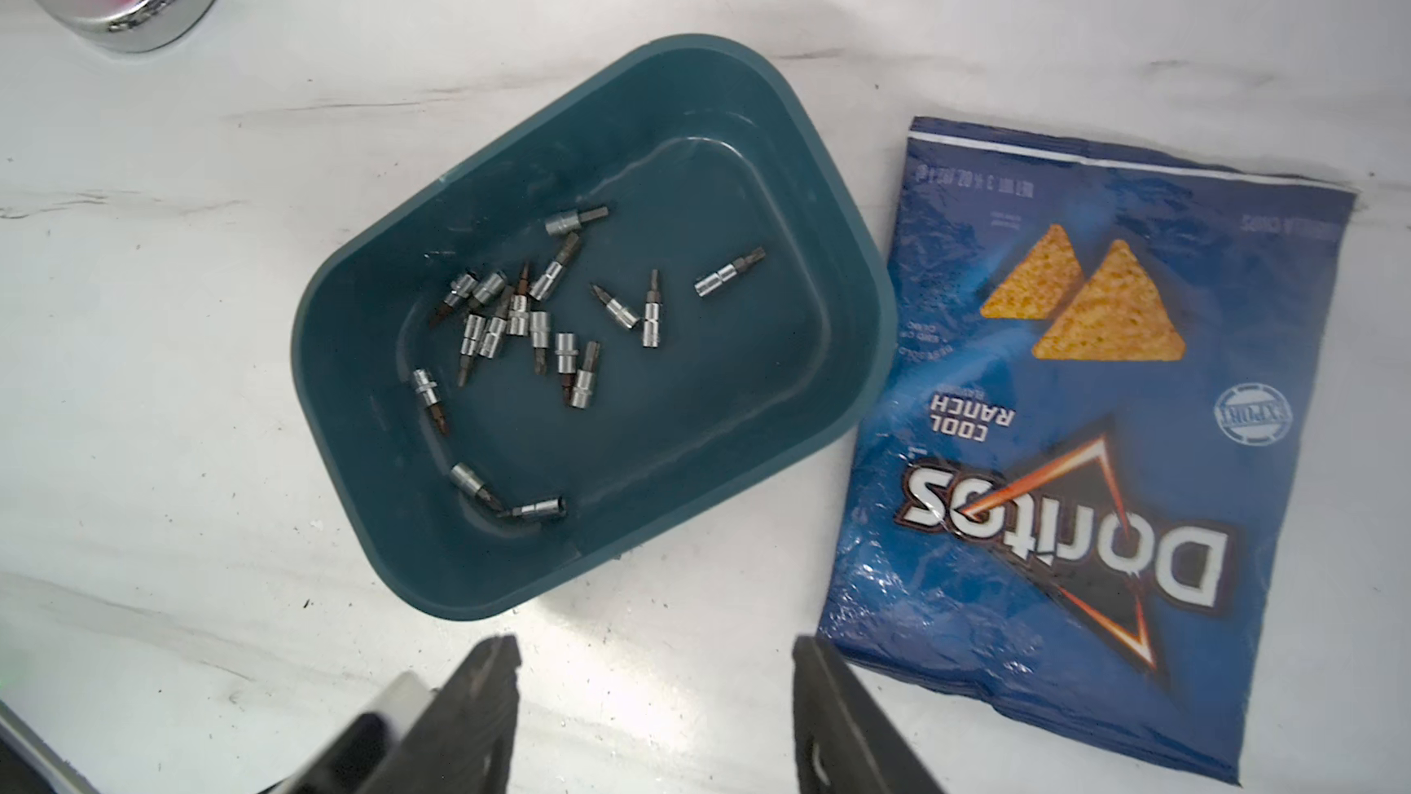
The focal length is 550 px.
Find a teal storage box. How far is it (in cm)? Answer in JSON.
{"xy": [682, 139], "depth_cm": 27.7}
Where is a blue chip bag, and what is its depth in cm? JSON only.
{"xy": [1078, 455], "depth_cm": 23.4}
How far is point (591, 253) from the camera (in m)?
0.288
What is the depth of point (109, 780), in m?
0.337
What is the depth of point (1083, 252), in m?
0.238
